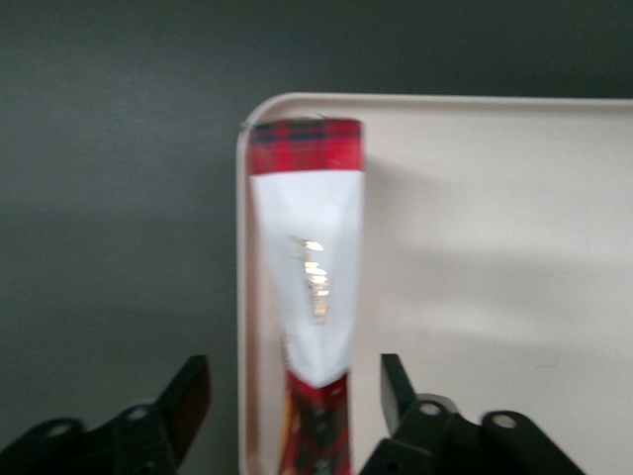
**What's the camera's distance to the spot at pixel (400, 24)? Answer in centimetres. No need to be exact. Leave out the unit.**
22

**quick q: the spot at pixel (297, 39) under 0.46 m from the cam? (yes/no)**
yes

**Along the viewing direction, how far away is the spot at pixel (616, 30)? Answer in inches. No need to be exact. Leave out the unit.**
9

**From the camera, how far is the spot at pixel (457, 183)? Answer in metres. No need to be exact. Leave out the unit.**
0.23

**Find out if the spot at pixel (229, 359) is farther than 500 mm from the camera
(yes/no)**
no

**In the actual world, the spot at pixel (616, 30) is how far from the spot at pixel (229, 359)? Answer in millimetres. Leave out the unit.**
304

